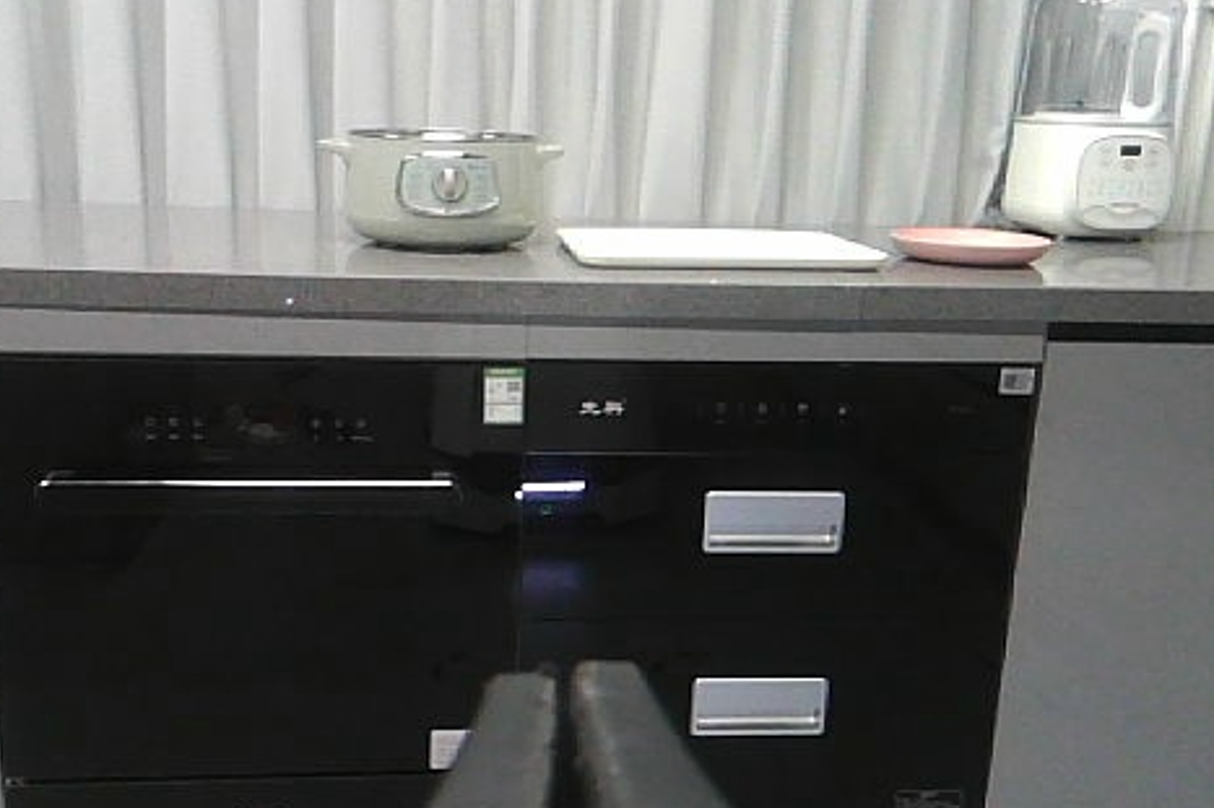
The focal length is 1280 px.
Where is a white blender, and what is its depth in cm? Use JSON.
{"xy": [1090, 162], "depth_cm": 178.5}
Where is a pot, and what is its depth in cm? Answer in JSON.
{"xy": [425, 188], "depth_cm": 153.7}
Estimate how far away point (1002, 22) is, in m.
1.924
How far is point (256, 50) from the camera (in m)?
1.929
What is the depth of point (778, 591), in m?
1.499
